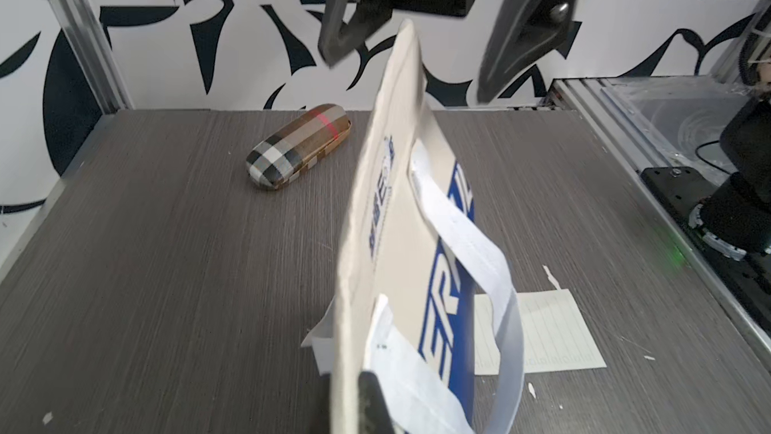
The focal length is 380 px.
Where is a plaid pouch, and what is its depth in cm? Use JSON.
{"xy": [290, 152], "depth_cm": 46.5}
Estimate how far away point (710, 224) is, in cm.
41.1
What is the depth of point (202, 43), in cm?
56.6
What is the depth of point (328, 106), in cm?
54.8
